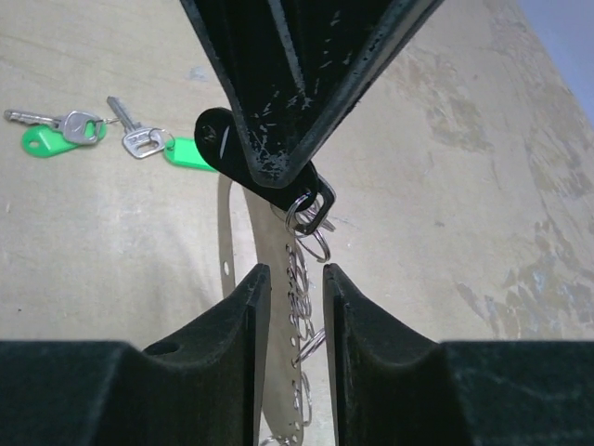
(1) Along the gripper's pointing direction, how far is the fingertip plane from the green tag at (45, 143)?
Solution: 4.4 inches
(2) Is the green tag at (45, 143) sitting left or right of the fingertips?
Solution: left
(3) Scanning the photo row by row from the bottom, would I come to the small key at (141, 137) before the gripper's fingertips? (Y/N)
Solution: N
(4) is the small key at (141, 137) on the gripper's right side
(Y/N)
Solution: N
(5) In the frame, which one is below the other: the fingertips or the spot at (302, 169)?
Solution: the fingertips
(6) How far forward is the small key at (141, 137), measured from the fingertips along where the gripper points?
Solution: 5.4 inches
